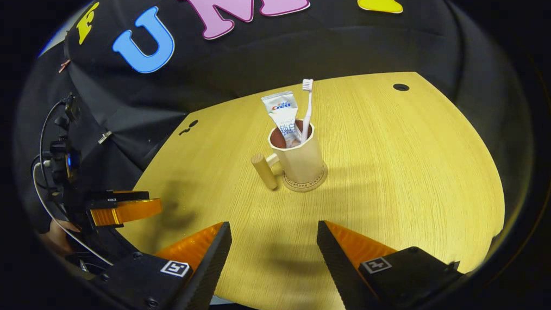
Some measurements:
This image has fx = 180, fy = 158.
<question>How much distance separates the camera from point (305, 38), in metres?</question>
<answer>~0.431 m</answer>
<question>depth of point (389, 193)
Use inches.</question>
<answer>~8.9 in</answer>
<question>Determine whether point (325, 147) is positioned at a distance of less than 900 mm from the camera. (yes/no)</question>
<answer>yes</answer>
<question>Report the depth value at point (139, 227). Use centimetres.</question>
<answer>~37.4 cm</answer>
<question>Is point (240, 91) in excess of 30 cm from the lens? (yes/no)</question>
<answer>yes</answer>
